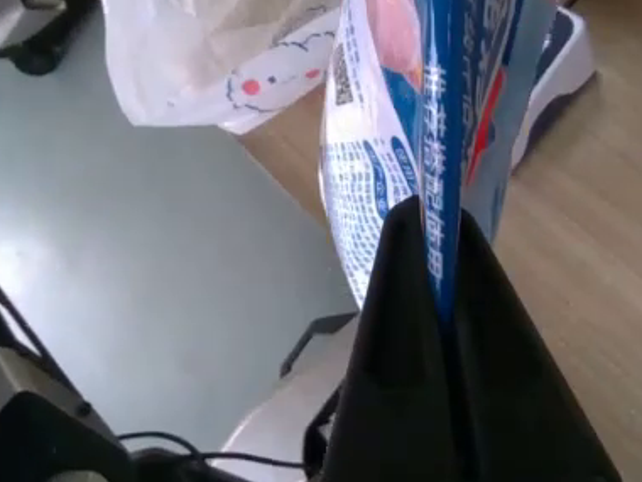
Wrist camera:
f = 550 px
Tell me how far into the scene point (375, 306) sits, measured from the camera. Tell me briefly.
Roughly 0.3 feet.

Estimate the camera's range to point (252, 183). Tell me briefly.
Close to 5.2 feet.

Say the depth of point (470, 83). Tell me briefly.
I'd say 0.3 feet.

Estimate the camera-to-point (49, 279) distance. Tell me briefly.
6.2 feet.

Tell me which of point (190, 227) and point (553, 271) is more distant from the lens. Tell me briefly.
point (190, 227)

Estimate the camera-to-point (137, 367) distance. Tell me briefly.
Roughly 5.4 feet from the viewpoint.

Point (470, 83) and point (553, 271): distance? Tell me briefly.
My estimate is 1.1 feet.

